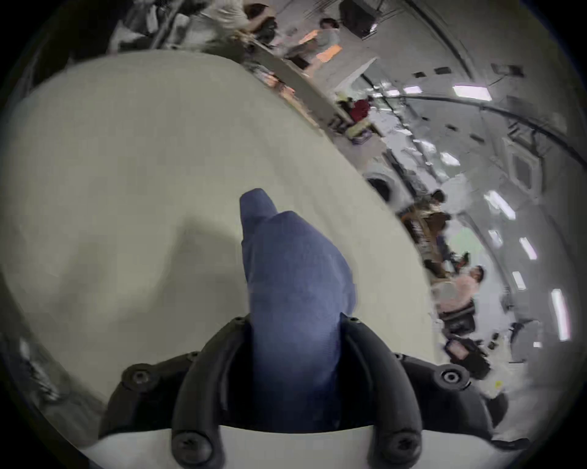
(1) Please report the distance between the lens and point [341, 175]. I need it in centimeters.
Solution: 60.8 cm
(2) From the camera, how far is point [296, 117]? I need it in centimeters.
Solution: 66.4 cm
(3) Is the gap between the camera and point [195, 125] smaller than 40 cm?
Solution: yes
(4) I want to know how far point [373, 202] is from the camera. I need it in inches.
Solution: 31.9 in
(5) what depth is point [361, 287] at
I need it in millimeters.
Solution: 319 mm
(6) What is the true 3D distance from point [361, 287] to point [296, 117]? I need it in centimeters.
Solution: 72.6 cm
